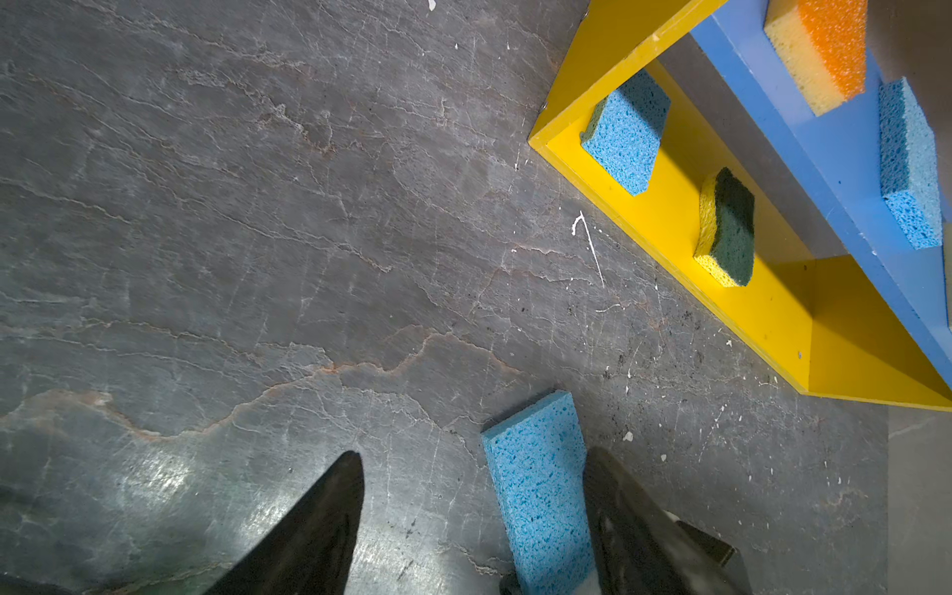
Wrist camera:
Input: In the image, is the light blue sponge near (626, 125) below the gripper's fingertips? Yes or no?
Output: no
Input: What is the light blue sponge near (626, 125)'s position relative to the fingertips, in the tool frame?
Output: right 14.8 cm, then up 7.2 cm, then forward 27.9 cm
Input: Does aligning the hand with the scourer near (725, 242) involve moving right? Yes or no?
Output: yes
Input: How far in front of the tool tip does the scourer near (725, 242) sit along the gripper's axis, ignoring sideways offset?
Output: approx. 26.8 cm
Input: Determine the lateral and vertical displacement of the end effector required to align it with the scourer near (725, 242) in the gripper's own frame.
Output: right 27.1 cm, then down 3.4 cm
